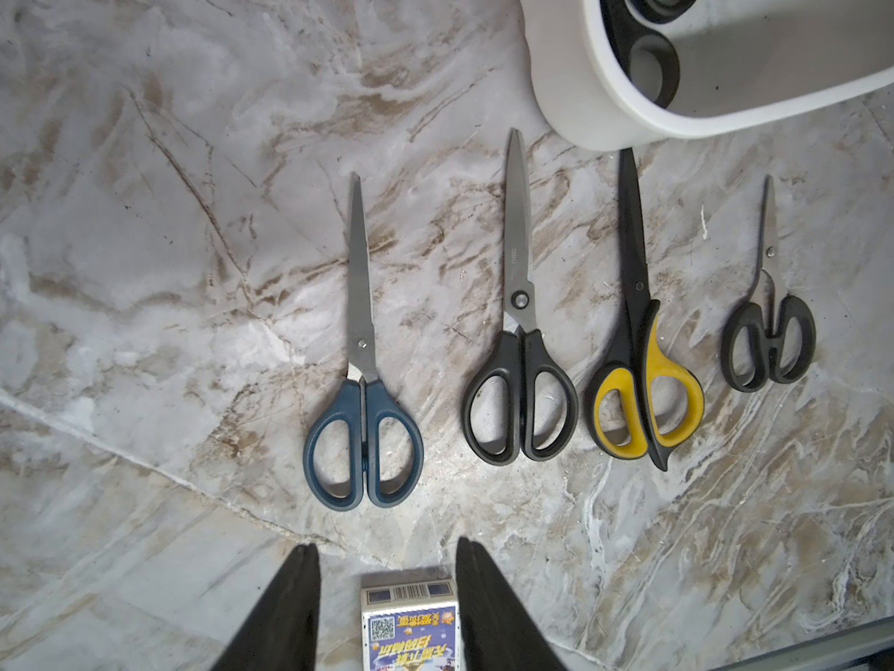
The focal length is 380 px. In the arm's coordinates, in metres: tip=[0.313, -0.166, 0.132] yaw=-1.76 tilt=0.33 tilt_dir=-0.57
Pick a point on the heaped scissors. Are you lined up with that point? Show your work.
Heaped scissors: pixel (365, 403)
Going straight down, the gripper lands at: (366, 413)
Gap right in the image ≈ 0.000 m
Gap up in the image ≈ 0.004 m
Image right, in the arm's axes = (cos(yaw), sin(yaw)) = (cos(-1.76), sin(-1.76)) = (-0.188, -0.982)
Image up, in the arm's axes = (-sin(yaw), cos(yaw)) = (0.982, -0.188)
Move = gap right × image right + gap up × image up = 0.000 × (-0.188, -0.982) + 0.004 × (0.982, -0.188) = (0.004, -0.001) m
Goal = tip + move = (0.313, -0.166) + (0.004, -0.001) = (0.317, -0.167) m
Distance to move = √(0.004² + (-0.001)²) = 0.004 m
Lined up (within 0.02 m)? 0.004 < 0.02, so yes
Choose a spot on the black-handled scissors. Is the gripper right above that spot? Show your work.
Black-handled scissors: pixel (785, 308)
Going straight down, the gripper lands at: (366, 413)
Gap right in the image ≈ 0.249 m
Gap up in the image ≈ 0.050 m
Image right, in the arm's axes = (cos(yaw), sin(yaw)) = (cos(-1.76), sin(-1.76)) = (-0.188, -0.982)
Image up, in the arm's axes = (-sin(yaw), cos(yaw)) = (0.982, -0.188)
Move = gap right × image right + gap up × image up = 0.249 × (-0.188, -0.982) + 0.050 × (0.982, -0.188) = (0.002, -0.254) m
Goal = tip + move = (0.313, -0.166) + (0.002, -0.254) = (0.315, -0.420) m
Distance to move = √(0.002² + (-0.254)²) = 0.254 m
Lined up (within 0.02 m)? 0.254 ≥ 0.02, so no
